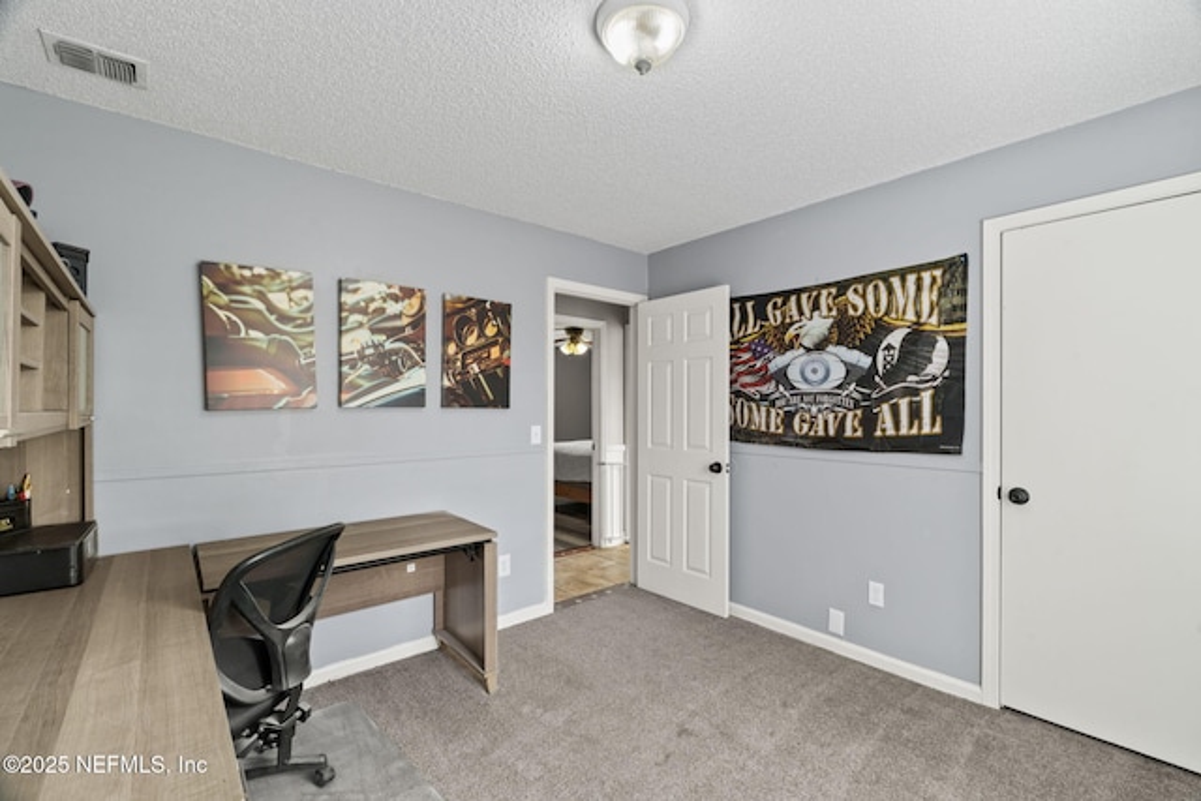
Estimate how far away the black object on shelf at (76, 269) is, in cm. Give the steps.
Endpoints: (53, 241), (86, 295)
Real size ≈ 21.6 cm
Size in the image = √((86 - 53)² + (295 - 241)²) = 63 px
Focal length ≈ 540 px
Distance = focal length · real size / size in the image = 540 · 21.6 / 63 = 185.1 cm
